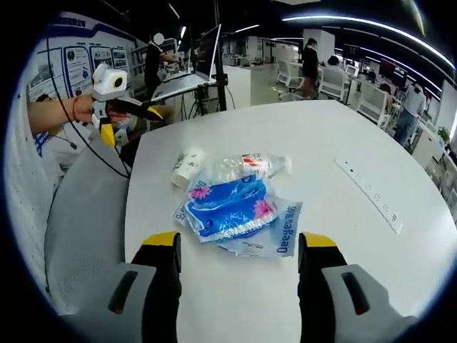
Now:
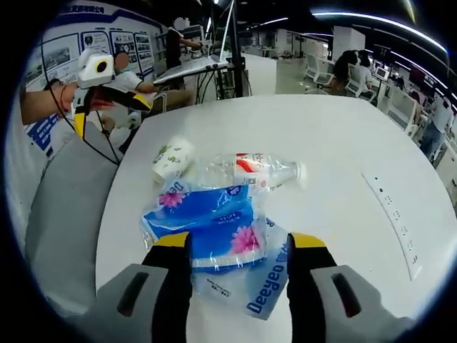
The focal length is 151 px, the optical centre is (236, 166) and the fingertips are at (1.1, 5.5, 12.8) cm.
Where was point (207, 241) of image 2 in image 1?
[237, 213]
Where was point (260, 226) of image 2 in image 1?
[270, 198]
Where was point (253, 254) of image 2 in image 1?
[270, 216]
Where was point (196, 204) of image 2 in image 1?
[221, 193]
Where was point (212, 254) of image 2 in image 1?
[242, 221]
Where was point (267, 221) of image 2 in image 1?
[275, 195]
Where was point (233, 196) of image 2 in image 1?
[247, 182]
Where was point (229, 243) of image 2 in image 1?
[252, 211]
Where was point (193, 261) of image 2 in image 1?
[230, 230]
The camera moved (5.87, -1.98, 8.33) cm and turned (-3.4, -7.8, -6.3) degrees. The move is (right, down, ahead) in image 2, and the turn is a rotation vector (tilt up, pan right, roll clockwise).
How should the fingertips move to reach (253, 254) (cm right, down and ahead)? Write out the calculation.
In image 1: (270, 216)
Lens distortion: too large to triangulate
Depth ≈ 14.1 cm
Right of the camera ≈ 1.9 cm
Down from the camera ≈ 9.4 cm
Offset = (right, down, depth) − fingertips = (1.9, 9.4, 14.1) − (1.1, 5.5, 12.8) = (0.8, 3.9, 1.3) cm
Between the fingers? no
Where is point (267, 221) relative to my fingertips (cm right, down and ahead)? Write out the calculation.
In image 1: (275, 195)
Lens distortion: small
Corrected for the turn = (275, 195) rotated by (3.4, 7.8, 6.3) degrees = (294, 192)
Shift in y = 192 − 221 = -29 px
Pixels from centre = 192 − 166 = 26 px
Depth = (focal length × move down − pixels from centre × move ahead) / shift = (151 × (-1.98) − 26 × 8.33) / (-29) = (-298.98 − 216.58) / (-29) = -515.56 / (-29) = 17.8 cm
Right of the camera ≈ 3.9 cm
Down from the camera ≈ 7.0 cm
Offset = (right, down, depth) − fingertips = (3.9, 7.0, 17.8) − (1.1, 5.5, 12.8) = (2.8, 1.5, 5.0) cm
Between the fingers? no
